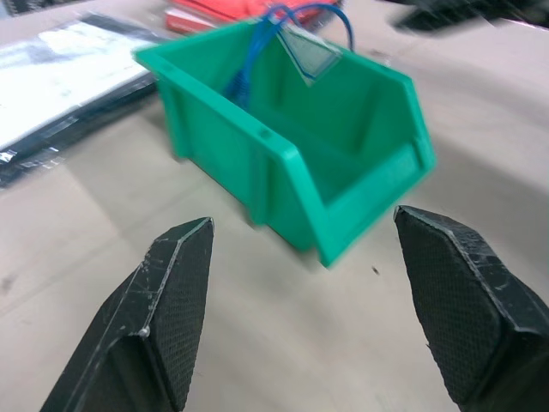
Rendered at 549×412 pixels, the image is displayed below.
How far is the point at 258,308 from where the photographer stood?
180mm

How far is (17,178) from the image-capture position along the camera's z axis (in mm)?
241

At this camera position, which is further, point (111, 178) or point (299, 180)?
point (111, 178)

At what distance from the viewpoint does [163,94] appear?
0.750 feet

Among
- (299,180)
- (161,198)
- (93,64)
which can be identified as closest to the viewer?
(299,180)

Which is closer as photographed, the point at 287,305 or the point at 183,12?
the point at 287,305

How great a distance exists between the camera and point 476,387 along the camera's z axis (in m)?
0.064

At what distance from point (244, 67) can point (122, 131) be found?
0.116m

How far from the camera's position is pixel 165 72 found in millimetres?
211

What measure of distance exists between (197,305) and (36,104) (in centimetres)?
29.4

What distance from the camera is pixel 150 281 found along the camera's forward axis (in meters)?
0.066

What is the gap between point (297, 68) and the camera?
0.876 feet

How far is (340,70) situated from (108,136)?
19.3 cm

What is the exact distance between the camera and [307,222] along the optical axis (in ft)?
0.574

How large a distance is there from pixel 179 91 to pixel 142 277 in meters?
0.165

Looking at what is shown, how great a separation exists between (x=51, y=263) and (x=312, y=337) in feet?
0.515

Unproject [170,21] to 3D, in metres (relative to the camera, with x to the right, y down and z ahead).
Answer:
(-0.127, -0.226, 0.408)

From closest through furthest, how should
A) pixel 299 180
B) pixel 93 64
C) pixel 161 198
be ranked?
pixel 299 180 → pixel 161 198 → pixel 93 64

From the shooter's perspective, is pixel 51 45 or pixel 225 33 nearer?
pixel 225 33

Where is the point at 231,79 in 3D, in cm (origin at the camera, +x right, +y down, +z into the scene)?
(-3.5, -10.2, 27.0)

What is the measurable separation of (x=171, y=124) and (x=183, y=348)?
0.200 m

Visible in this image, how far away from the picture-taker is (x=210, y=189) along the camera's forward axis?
0.242 meters

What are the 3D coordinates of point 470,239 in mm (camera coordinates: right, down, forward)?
(42, 7, 72)
